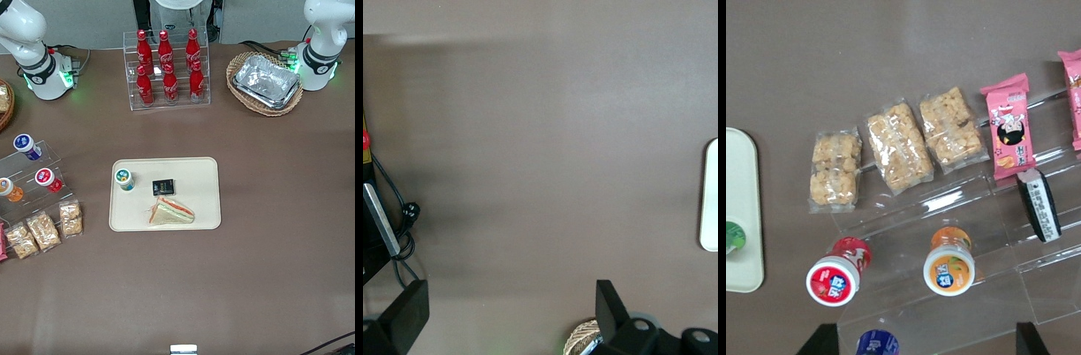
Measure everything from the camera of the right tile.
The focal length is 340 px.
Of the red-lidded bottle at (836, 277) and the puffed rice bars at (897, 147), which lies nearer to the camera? the red-lidded bottle
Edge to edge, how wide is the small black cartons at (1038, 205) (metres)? around 0.030 m
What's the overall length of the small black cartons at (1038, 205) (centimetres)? around 8.5 cm
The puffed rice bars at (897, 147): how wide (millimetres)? around 73 mm
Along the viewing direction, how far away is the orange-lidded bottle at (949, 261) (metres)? around 0.357 m
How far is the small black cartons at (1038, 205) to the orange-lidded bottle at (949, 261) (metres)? around 0.113 m
